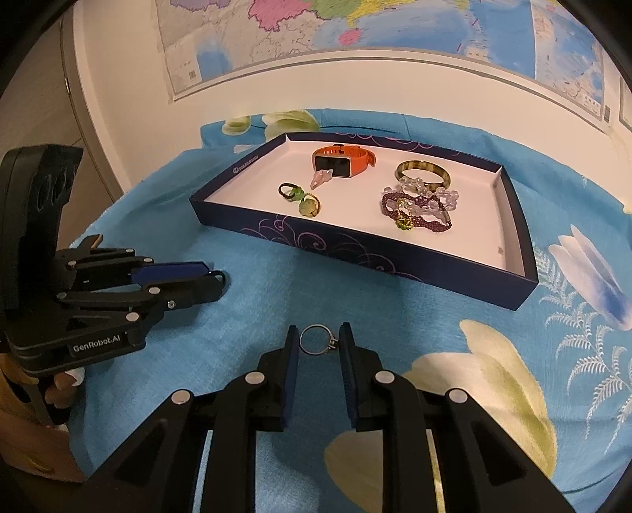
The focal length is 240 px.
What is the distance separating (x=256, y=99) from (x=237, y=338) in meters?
0.46

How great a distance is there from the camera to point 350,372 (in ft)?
0.28

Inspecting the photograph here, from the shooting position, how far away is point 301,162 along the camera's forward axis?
0.953ft

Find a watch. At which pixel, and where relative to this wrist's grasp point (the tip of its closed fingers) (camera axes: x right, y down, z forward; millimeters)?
(343, 159), offset (25, -156, 104)

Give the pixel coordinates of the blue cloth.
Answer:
[253,276]

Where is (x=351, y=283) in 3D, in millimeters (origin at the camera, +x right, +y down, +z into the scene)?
(22, 7, 159)

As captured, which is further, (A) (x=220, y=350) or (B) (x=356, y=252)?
(B) (x=356, y=252)

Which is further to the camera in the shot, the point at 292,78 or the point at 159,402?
the point at 292,78

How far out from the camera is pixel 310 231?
165 millimetres

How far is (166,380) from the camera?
125 mm

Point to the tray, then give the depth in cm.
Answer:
(356, 247), 15.5 cm

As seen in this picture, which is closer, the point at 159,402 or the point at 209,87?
the point at 159,402

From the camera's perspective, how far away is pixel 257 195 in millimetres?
249

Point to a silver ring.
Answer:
(317,340)

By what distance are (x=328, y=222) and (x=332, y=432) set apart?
15.8 centimetres

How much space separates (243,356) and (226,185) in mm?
196

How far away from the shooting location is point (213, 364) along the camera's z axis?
131mm

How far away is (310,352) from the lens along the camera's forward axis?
5.17 inches

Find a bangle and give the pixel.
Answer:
[422, 172]

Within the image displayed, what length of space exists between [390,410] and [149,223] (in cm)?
32.3

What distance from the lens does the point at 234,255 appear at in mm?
192

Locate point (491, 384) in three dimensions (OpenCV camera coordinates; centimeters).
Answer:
(9.6, 6.2, 9.8)
